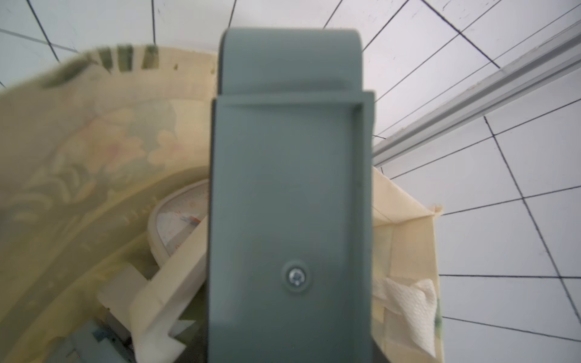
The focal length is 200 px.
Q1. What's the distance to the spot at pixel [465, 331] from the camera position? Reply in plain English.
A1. The depth is 28 centimeters.

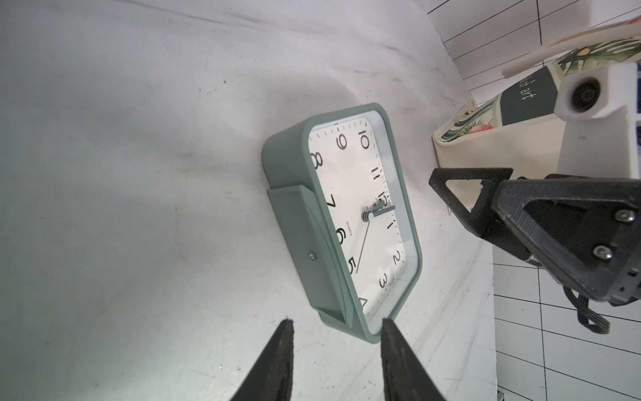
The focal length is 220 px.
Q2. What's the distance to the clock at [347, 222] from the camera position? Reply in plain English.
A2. The depth is 16 centimeters.

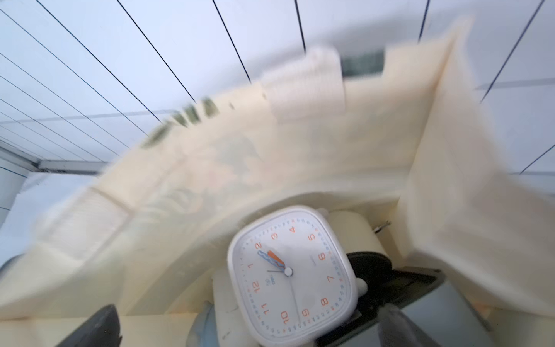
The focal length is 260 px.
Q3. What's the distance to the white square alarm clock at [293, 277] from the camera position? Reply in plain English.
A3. The depth is 19 centimeters.

